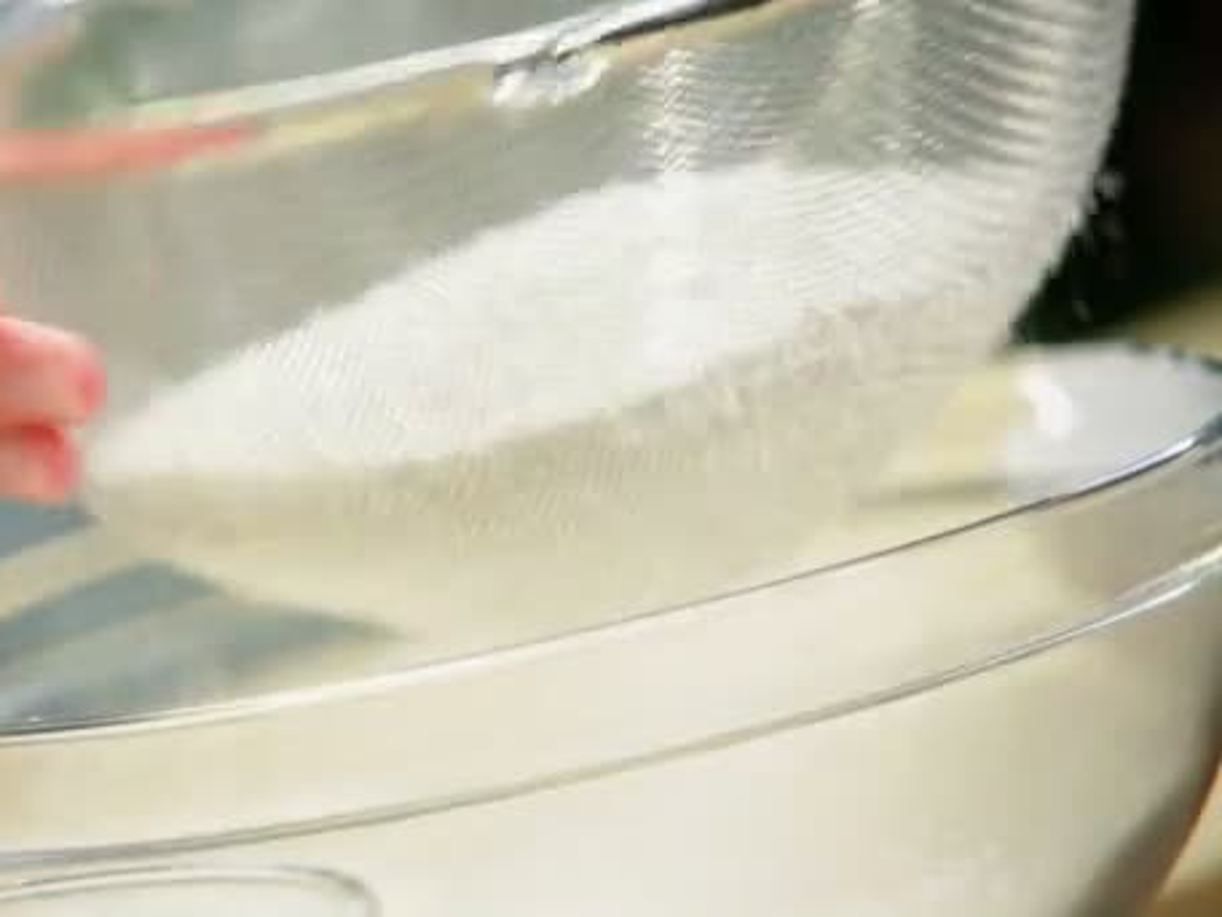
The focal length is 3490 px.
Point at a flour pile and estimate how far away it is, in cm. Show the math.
Position in the image: (580, 398)
Edge pixels: (129, 534), (1062, 237)
Apparent size = √((1062 - 129)² + (534 - 237)²) = 979 px
Actual size ≈ 15.0 cm
Distance from the camera = focal length × actual size / apparent size = 3490 × 15.0 / 979 = 53.5 cm
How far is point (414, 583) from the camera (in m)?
0.55
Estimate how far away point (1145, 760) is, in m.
0.48
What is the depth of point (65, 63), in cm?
67.3
